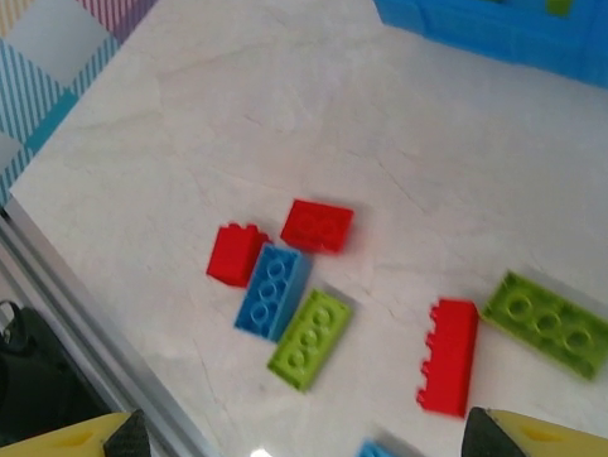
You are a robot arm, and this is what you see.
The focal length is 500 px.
**What's the blue narrow brick at 274,290's width? It may not be in the frame, in which case answer "not visible".**
4 centimeters

**What does the lime narrow brick at 309,338 measure lengthwise? It may not be in the frame, in which case answer "not visible".**
6 centimeters

**Point to a lime flat brick, then give the depth in centimetres. It may not be in the frame, in which case answer "not visible".**
554,322, 26 centimeters

